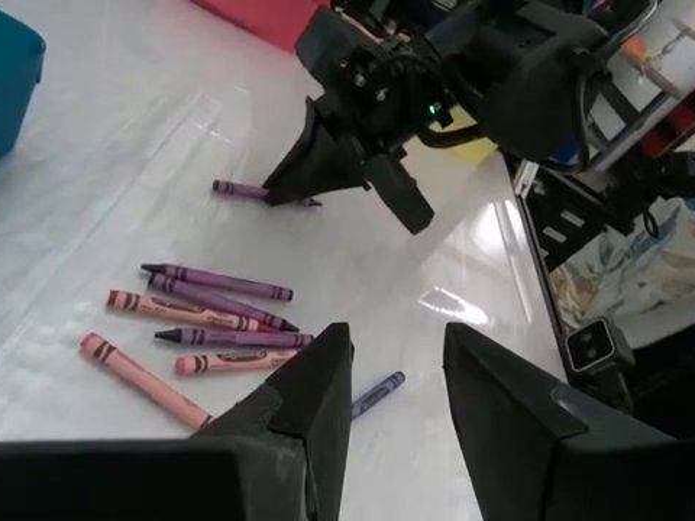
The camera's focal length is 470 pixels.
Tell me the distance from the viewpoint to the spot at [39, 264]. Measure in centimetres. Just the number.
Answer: 24.0
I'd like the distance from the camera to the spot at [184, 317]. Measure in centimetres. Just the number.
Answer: 25.6
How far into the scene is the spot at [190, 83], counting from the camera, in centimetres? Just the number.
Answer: 42.7
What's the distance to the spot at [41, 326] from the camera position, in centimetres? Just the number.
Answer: 22.0
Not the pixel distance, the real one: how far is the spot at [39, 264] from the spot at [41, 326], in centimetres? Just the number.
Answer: 3.8
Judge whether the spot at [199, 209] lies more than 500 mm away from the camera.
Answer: No.
